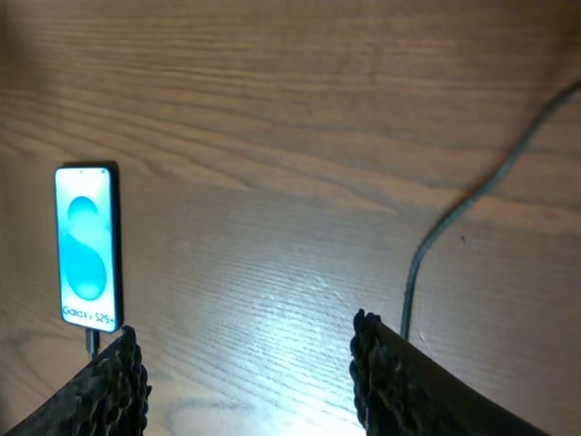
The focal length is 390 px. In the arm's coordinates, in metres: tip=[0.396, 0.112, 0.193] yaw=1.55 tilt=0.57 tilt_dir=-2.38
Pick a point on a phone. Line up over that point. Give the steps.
Phone: at (86, 181)
Spot straight below the gripper: (352, 256)
Offset right in the image ≈ -0.239 m
Offset up in the image ≈ 0.056 m
Image right, in the arm's axes = (cos(yaw), sin(yaw)) = (cos(1.55), sin(1.55)) = (0.021, 1.000)
Image up, in the arm's axes = (-sin(yaw), cos(yaw)) = (-1.000, 0.021)
Move = offset right * image right + offset up * image up = -0.239 * (0.021, 1.000) + 0.056 * (-1.000, 0.021) = (-0.061, -0.238) m
New position = tip + move = (0.396, 0.112) + (-0.061, -0.238) = (0.335, -0.126) m
Length of the move = sqrt((-0.061)^2 + (-0.238)^2) = 0.246 m
Lined up to begin with (within 0.02 m)? 0.246 >= 0.02, so no
